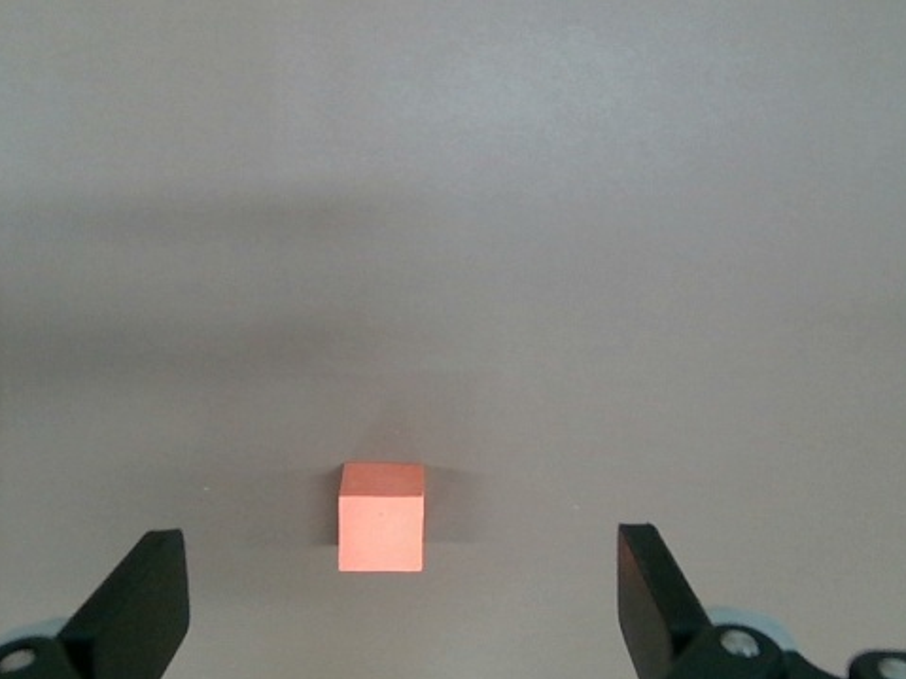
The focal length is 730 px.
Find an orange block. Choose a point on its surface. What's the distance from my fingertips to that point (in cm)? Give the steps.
Where the fingertips would meet: at (402, 539), depth: about 16.4 cm
Orange block: at (381, 502), depth: about 53.0 cm
Forward = object depth - fingertip depth = 53.0 - 16.4 = 36.6 cm
Right of the fingertips: about -4.0 cm
Down from the fingertips: about 10.6 cm
Distance = sqrt(forward^2 + right^2 + down^2) = sqrt(36.6^2 + (-4.0)^2 + 10.6^2) = 38.3 cm
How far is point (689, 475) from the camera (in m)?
0.60
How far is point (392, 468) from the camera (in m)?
0.58
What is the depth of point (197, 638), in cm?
60.4
